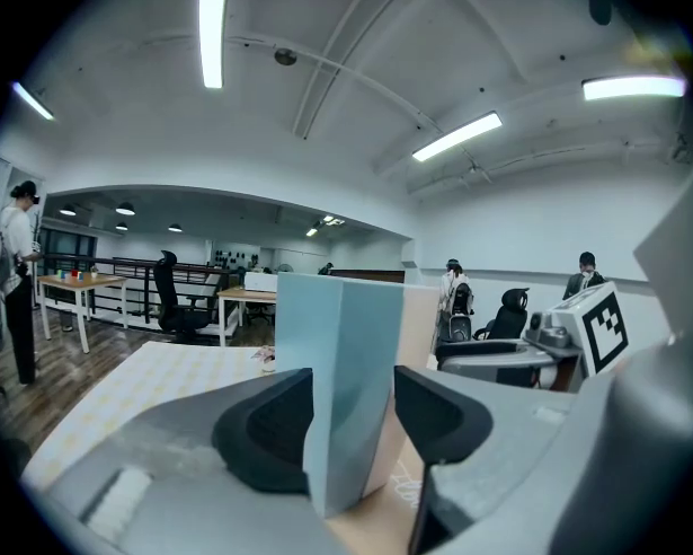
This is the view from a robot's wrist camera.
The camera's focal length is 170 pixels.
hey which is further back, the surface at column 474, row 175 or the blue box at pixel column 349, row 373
the surface at column 474, row 175
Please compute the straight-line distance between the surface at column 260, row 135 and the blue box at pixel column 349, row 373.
3.38 m
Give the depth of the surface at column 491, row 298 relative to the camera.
2.24 m
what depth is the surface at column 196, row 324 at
1.47 m
